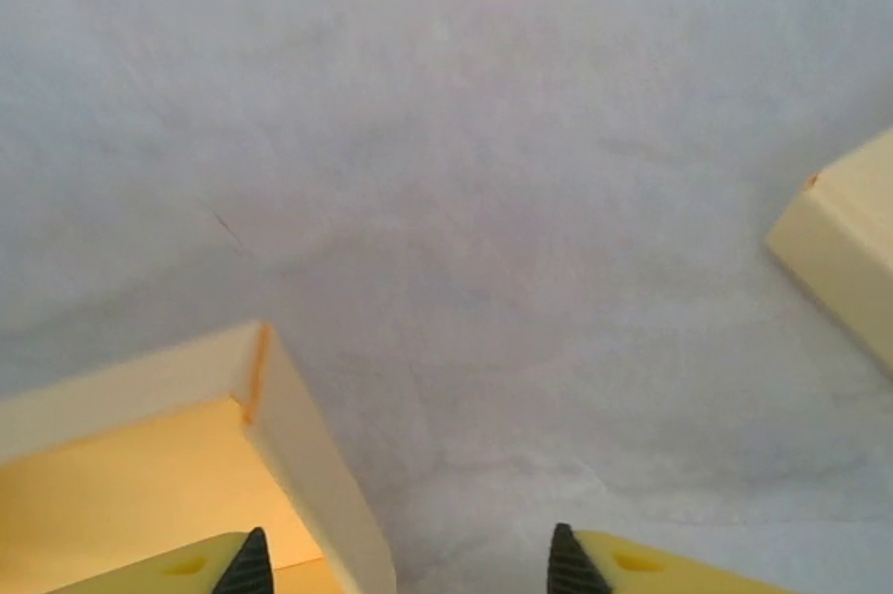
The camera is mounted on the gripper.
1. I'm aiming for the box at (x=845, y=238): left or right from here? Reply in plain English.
It's right for the box at (x=845, y=238).
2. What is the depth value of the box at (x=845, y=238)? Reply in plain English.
21.5 cm, roughly.
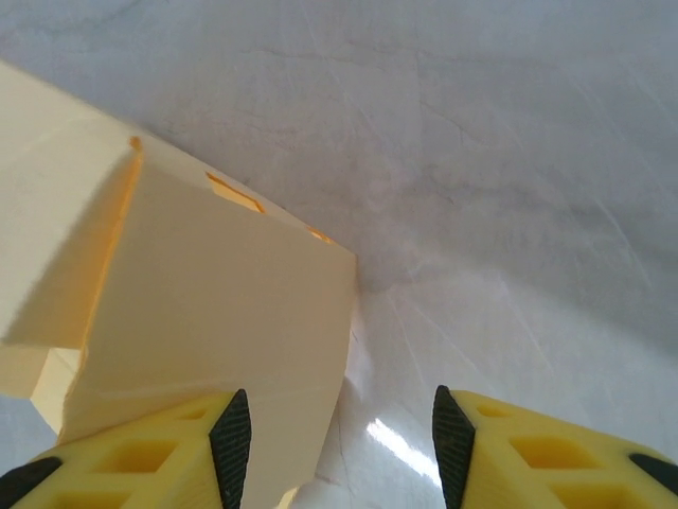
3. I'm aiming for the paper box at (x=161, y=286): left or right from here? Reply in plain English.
It's left for the paper box.
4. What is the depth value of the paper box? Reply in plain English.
7.7 cm, roughly.
